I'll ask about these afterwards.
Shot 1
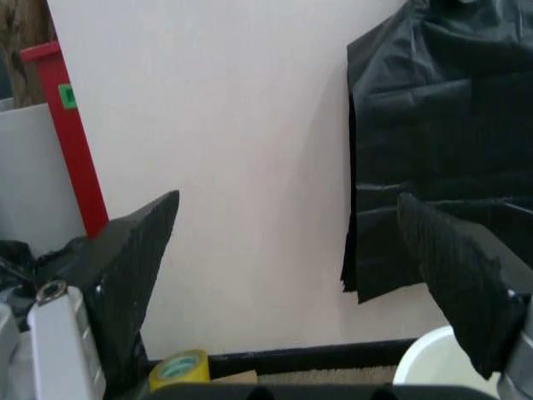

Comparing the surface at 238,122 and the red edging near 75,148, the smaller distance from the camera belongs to the surface at 238,122.
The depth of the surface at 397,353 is 62.0 centimetres.
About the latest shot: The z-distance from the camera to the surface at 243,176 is 51.1 centimetres.
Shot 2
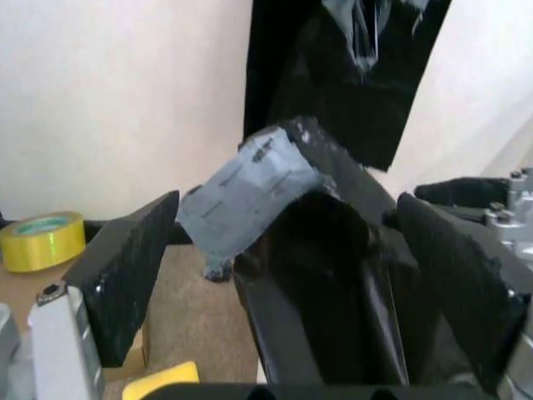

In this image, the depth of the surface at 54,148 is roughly 48.9 centimetres.
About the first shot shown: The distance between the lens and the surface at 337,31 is 43.5 centimetres.
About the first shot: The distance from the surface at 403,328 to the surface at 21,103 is 110.1 centimetres.
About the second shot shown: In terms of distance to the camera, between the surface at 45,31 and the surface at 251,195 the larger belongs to the surface at 45,31.
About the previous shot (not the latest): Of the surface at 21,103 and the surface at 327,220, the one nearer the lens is the surface at 327,220.
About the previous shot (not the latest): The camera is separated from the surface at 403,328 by 60.8 centimetres.
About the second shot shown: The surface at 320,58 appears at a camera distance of 37.8 centimetres.
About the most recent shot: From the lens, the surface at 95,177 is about 52.7 centimetres away.
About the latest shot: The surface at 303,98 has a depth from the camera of 42.1 centimetres.
